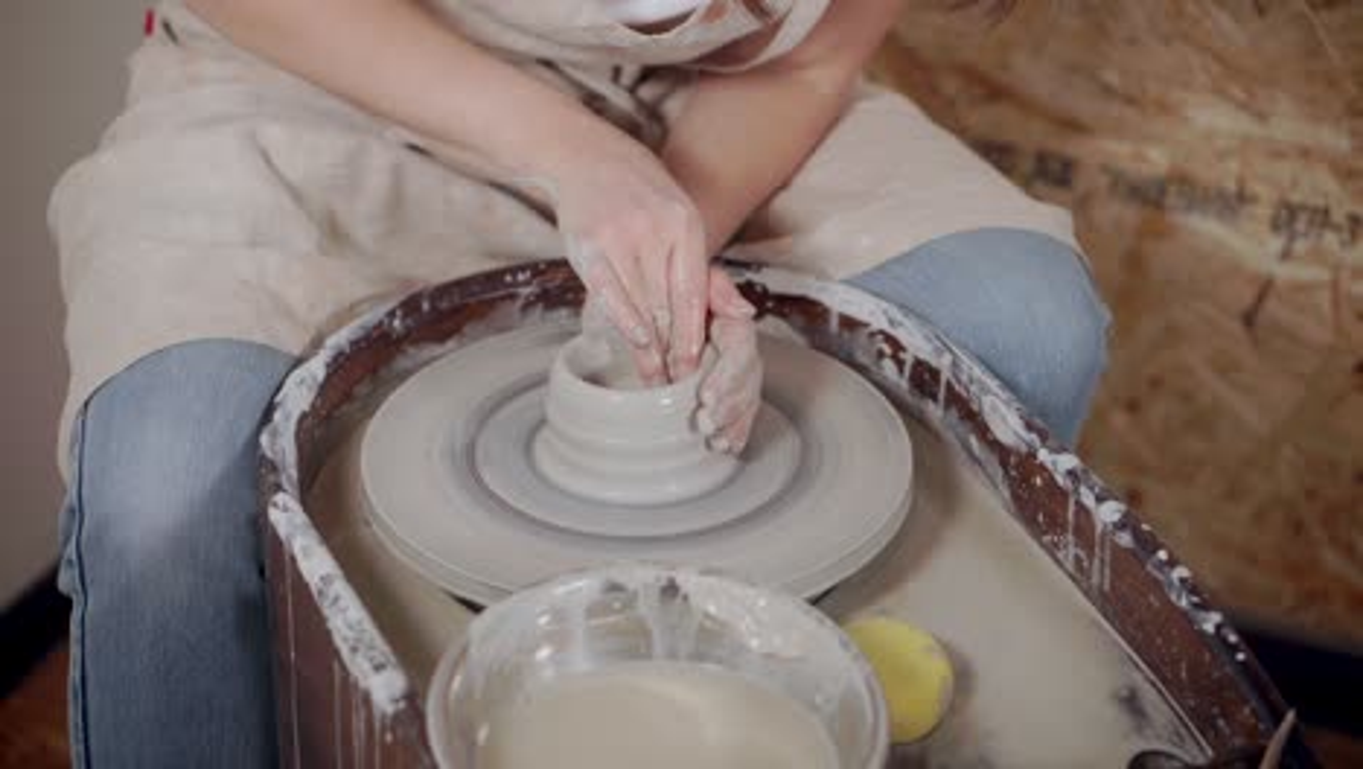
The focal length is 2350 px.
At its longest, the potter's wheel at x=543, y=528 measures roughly 0.31 m.
